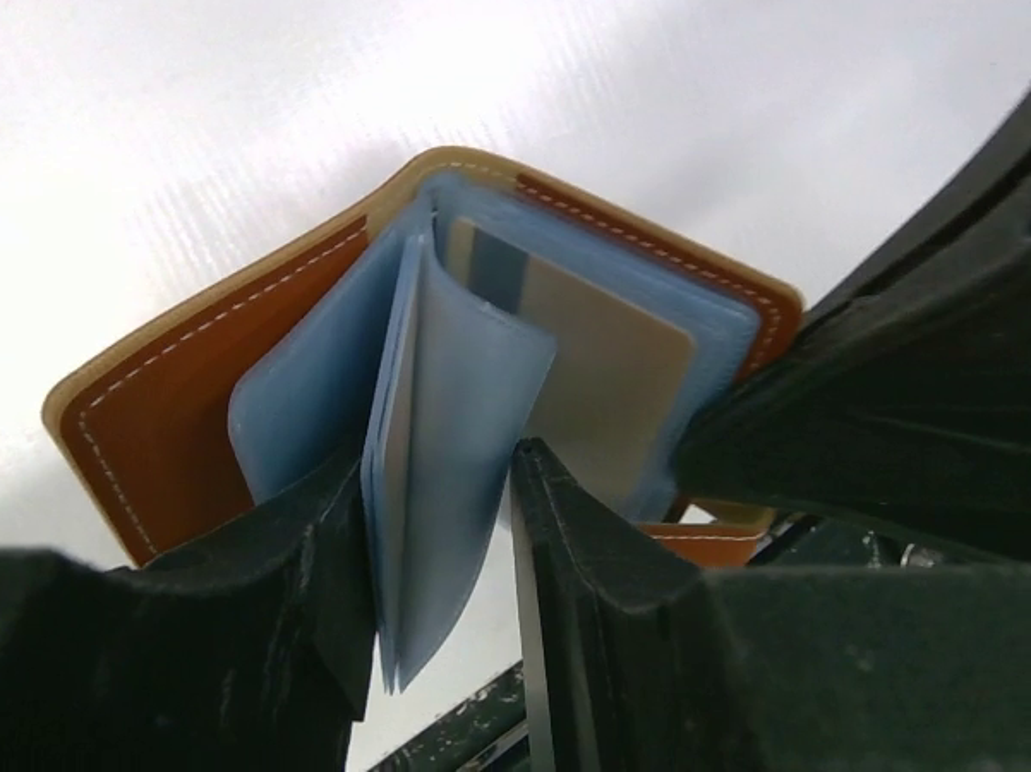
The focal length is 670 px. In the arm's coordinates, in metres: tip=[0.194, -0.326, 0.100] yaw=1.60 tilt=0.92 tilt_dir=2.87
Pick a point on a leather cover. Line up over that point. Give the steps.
Leather cover: at (136, 419)
Going straight down, the gripper lands at: (457, 453)
Offset right in the image ~ -0.062 m
Offset up in the image ~ 0.012 m
Image right, in the arm's axes = (cos(yaw), sin(yaw)) = (cos(1.60), sin(1.60)) = (-0.029, 1.000)
Image up, in the arm's axes = (-sin(yaw), cos(yaw)) = (-1.000, -0.029)
Move = offset right * image right + offset up * image up = -0.062 * (-0.029, 1.000) + 0.012 * (-1.000, -0.029) = (-0.010, -0.062) m
Goal = tip + move = (0.194, -0.326) + (-0.010, -0.062) = (0.184, -0.388) m
Length of the move = sqrt((-0.010)**2 + (-0.062)**2) = 0.063 m
Already lined up (within 0.02 m)? 0.063 >= 0.02, so no
